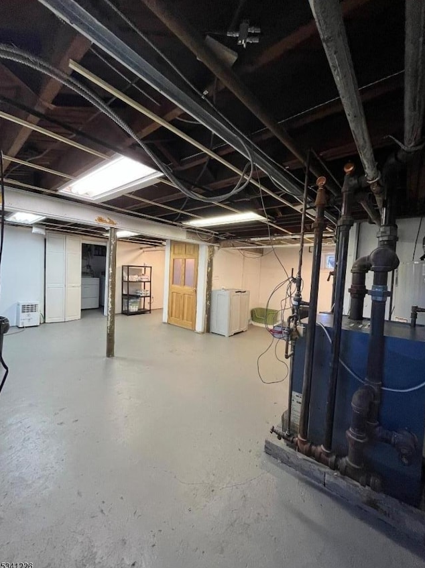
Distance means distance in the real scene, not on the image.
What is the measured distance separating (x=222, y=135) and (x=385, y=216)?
131 cm

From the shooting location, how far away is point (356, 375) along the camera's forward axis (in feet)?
5.42

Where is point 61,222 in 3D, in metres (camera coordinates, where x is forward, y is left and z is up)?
(4.89, 3.10, 1.26)

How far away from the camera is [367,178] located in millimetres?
1480

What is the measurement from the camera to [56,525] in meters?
1.32

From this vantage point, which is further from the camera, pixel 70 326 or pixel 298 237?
pixel 70 326

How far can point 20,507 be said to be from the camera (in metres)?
1.41

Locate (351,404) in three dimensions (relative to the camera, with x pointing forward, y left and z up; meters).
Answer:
(1.59, -0.94, -0.81)

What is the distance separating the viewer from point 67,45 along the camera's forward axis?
91 centimetres

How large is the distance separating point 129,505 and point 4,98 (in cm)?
233

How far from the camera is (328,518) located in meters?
1.43

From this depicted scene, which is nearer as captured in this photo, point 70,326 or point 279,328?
point 279,328

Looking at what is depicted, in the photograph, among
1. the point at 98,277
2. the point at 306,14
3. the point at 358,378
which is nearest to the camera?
the point at 306,14

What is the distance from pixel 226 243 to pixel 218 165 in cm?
352

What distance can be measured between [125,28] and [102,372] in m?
3.48

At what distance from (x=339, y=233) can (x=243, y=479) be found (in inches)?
75.8

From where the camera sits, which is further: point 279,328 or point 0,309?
point 0,309

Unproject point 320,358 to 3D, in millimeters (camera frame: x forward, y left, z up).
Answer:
(1820, -829, -574)

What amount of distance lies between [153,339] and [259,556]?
407 cm

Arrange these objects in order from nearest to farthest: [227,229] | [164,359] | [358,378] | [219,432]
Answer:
[358,378]
[219,432]
[164,359]
[227,229]

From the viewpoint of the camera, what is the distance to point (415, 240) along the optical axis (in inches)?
110

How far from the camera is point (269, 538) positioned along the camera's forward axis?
1300mm

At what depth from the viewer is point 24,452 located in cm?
184
